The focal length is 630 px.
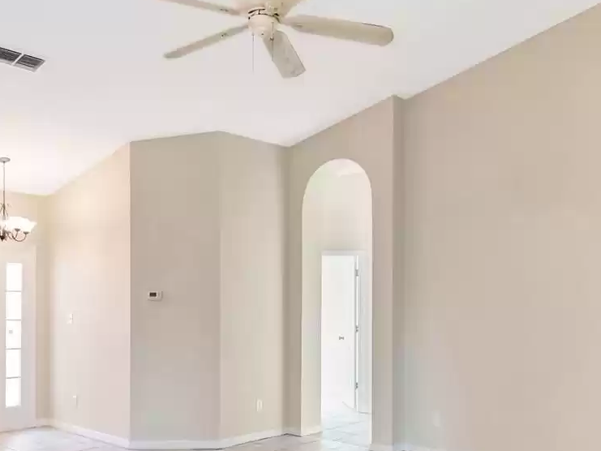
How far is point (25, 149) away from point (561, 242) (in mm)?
5033

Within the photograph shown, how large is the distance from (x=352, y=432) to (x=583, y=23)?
451 cm

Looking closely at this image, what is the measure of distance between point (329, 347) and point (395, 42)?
4.84 m

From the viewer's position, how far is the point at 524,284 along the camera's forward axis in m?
5.42

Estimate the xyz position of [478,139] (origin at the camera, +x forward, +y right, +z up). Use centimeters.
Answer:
(584, 158, 74)

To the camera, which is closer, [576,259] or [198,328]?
[576,259]

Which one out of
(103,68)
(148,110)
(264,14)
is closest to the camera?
(264,14)

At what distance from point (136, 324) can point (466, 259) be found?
325cm

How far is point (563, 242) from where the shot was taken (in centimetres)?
526

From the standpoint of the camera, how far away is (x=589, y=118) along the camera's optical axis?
5234mm

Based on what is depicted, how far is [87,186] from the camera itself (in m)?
7.05

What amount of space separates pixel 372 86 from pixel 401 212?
1209 millimetres

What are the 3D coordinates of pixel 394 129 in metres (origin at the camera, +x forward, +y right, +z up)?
(6.18, 0.88, 0.88)

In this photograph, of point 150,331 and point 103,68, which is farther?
point 150,331

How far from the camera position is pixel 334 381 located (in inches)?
343

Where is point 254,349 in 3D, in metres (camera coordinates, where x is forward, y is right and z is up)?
(6.45, -0.49, -1.30)

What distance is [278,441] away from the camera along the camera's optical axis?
638 cm

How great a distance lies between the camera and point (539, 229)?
5.40 m

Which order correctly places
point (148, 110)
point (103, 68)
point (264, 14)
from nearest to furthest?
1. point (264, 14)
2. point (103, 68)
3. point (148, 110)

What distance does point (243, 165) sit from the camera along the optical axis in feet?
21.7

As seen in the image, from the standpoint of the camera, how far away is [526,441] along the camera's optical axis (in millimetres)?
5268

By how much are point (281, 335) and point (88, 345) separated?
6.99 feet
